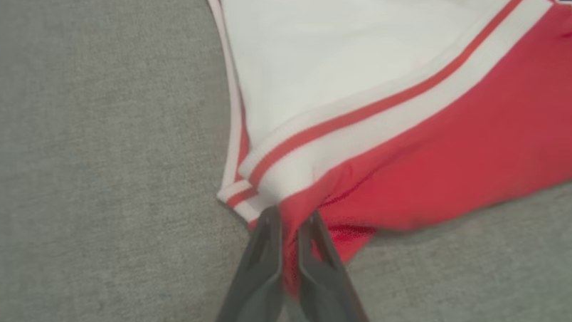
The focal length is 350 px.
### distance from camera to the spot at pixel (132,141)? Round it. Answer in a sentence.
The spot at pixel (132,141) sits about 13 cm away.

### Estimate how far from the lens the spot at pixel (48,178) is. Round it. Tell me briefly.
Approximately 12 cm.

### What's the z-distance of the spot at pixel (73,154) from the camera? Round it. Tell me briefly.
Roughly 13 cm from the viewpoint.

